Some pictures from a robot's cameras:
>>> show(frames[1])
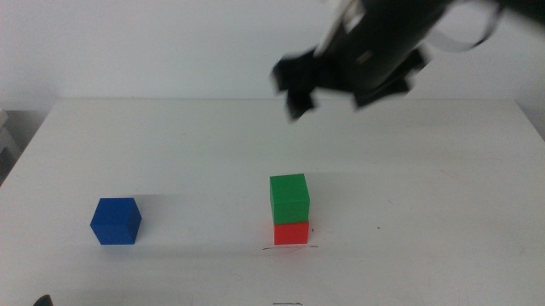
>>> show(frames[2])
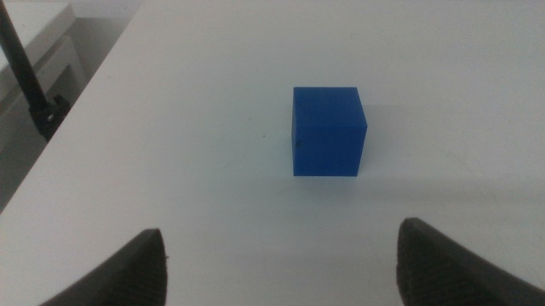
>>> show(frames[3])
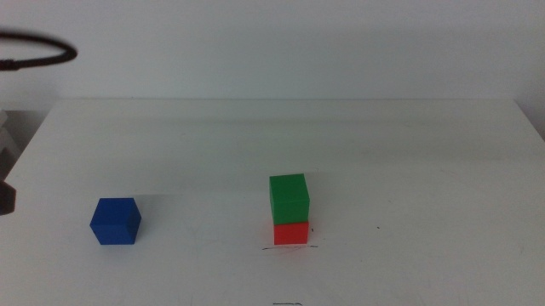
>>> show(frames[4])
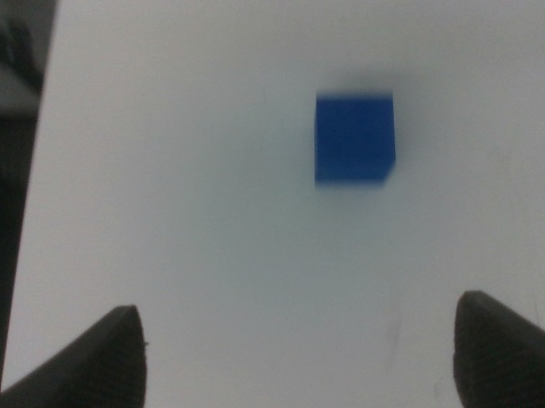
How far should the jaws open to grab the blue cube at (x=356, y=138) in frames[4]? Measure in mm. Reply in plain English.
Probably around 47 millimeters.
